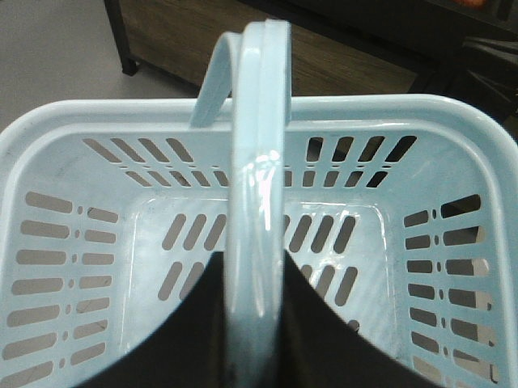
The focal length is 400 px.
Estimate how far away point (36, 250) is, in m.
0.248
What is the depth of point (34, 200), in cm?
24.8
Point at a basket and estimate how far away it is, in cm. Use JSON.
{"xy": [119, 202], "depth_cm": 32.3}
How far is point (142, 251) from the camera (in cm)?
33.5
